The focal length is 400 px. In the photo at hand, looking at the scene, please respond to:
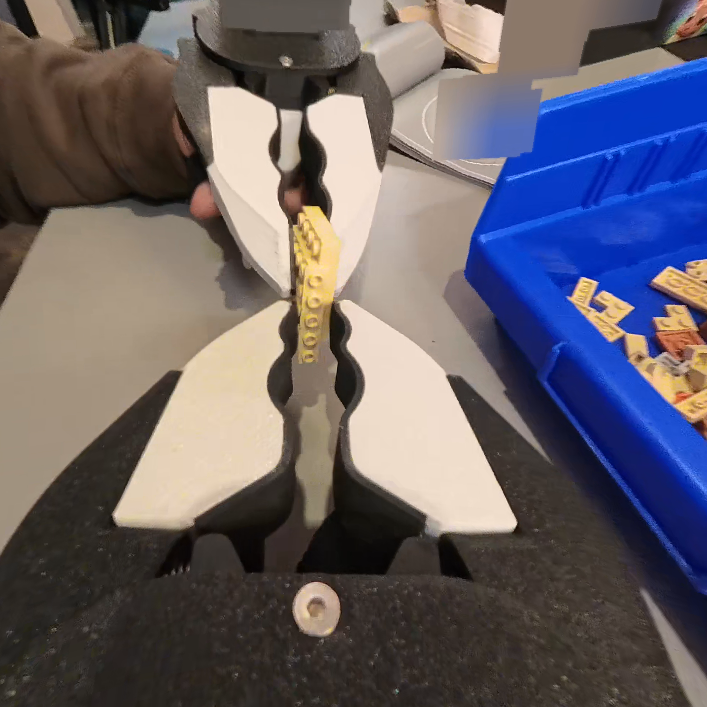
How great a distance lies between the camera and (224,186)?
136 millimetres

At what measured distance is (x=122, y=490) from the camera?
65 mm

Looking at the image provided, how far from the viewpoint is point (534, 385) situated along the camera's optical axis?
0.654 feet

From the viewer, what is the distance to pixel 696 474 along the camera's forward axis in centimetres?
12.5

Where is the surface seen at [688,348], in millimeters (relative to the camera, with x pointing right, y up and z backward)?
(147, 4, -193)

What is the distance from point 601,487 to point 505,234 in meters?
0.112

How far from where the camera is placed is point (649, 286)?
0.747 feet

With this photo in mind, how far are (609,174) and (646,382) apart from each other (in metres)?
0.095

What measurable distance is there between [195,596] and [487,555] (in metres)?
0.042

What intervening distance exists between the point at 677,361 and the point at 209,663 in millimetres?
221

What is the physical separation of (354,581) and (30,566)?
46 millimetres

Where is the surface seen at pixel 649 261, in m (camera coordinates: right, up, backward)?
(0.162, 0.053, -0.237)

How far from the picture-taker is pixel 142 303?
0.235 meters

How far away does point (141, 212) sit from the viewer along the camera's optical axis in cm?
28.8

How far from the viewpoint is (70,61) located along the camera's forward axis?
249 mm

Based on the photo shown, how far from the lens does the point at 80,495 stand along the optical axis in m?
0.063

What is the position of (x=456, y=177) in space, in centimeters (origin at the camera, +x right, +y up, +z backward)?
(7.4, 13.2, -29.5)

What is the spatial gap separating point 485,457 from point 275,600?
0.046m
